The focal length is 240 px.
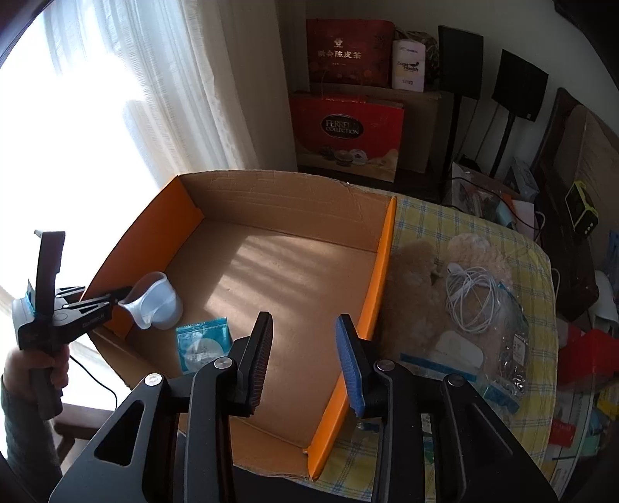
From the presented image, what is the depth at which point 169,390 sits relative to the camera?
62mm

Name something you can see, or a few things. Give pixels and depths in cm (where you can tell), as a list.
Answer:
- coiled white cable (468, 293)
- teal packet (203, 342): 22.7 cm
- clear plastic measuring cup (156, 305)
- beige plush toy (418, 279): 22.9 cm

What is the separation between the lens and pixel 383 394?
0.07 metres

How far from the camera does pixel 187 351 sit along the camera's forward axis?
8.66 inches

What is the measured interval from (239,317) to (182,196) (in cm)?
20.0

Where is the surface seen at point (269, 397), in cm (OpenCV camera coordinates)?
(-3.3, 13.7, 20.1)

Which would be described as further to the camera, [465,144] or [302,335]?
[465,144]

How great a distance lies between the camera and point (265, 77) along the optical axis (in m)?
0.38

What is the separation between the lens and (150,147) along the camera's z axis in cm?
36.7

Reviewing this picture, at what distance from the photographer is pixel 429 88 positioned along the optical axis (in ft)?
1.72

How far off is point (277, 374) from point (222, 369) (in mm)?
164

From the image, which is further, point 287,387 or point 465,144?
point 465,144

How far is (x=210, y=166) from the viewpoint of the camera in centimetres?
46.4

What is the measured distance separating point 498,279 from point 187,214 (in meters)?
0.43

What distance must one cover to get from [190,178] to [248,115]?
19.9cm

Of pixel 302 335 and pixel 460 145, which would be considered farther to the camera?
pixel 460 145

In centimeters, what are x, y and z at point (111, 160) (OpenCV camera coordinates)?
(-37.4, -18.6, 32.0)

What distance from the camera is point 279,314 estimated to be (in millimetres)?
253
